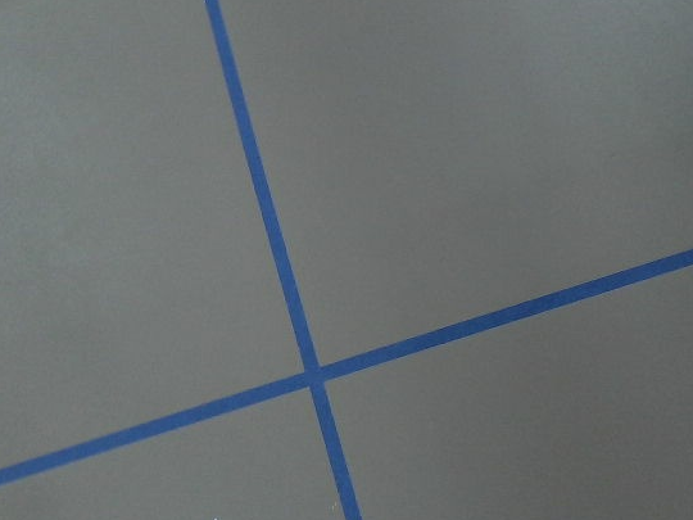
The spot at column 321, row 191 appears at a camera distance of 41 centimeters.
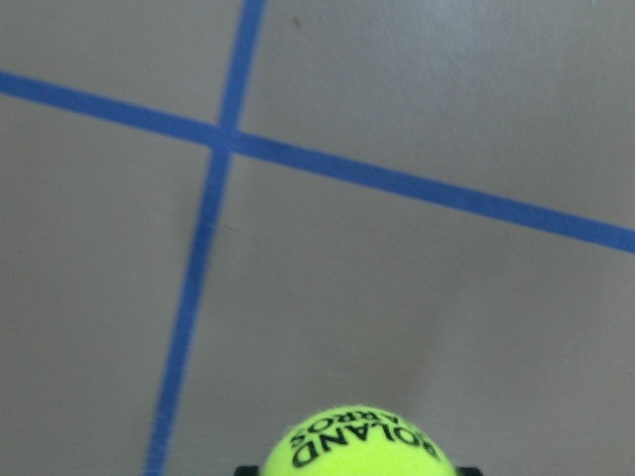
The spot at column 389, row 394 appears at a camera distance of 21 centimeters.
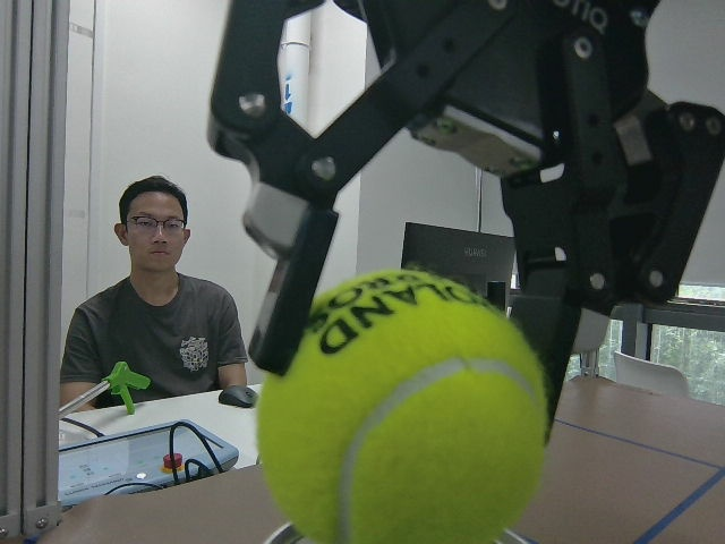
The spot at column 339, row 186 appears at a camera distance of 12 centimeters.
